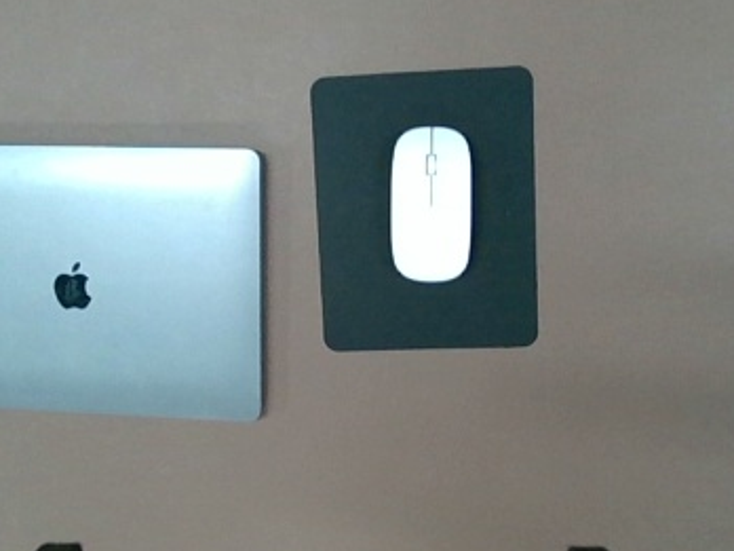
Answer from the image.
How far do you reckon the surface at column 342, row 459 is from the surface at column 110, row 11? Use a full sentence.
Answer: Taking depth into account, the surface at column 342, row 459 and the surface at column 110, row 11 are 39.0 centimetres apart.
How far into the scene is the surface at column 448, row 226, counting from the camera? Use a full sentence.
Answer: Measured from the camera, the surface at column 448, row 226 is 60.8 centimetres away.
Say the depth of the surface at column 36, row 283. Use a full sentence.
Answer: Along the camera's viewing axis, the surface at column 36, row 283 is 65.2 centimetres out.
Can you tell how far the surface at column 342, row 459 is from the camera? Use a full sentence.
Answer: Along the camera's viewing axis, the surface at column 342, row 459 is 65.4 centimetres out.
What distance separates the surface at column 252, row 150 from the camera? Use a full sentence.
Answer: From the lens, the surface at column 252, row 150 is about 62.4 centimetres away.
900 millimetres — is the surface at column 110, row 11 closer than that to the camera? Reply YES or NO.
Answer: YES
